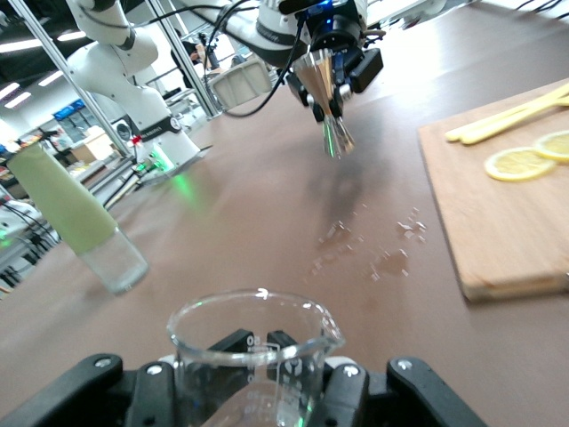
From the camera, how far is the spot at pixel 435,412?
8.9 centimeters
From the camera, how far is the jigger seen at 326,84?
39.9 centimeters
From the camera, how far is the spot at pixel 329,300?
32.5 centimeters
From the camera, how far is the spot at pixel 364,118?
71.6 centimeters
From the camera, how far is the spot at pixel 459,162?
39.0 centimeters
